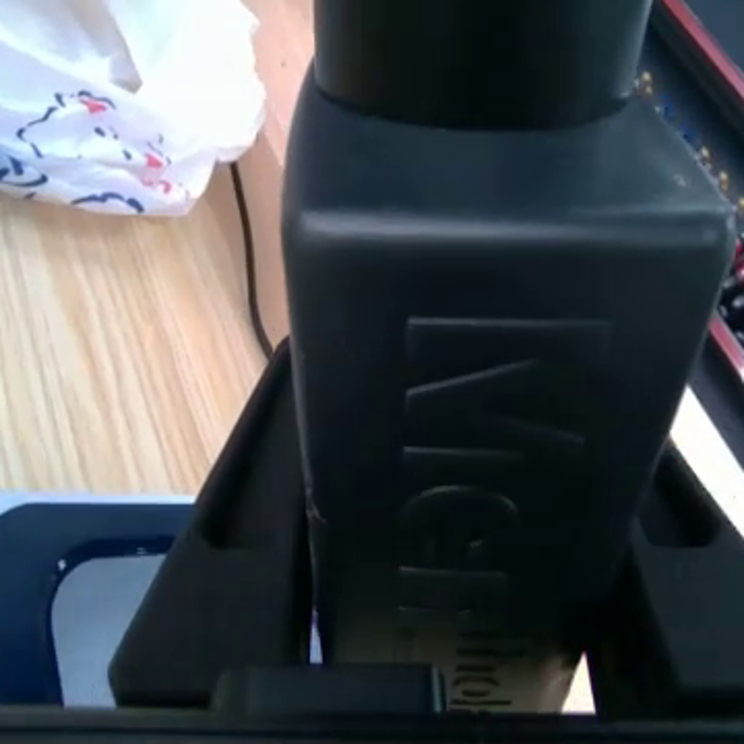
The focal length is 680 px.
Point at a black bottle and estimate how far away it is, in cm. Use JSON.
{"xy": [501, 226], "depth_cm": 5.1}
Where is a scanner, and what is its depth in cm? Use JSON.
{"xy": [455, 509], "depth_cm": 7.0}
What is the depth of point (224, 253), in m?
0.403
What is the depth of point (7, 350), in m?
0.228
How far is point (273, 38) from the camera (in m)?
0.606
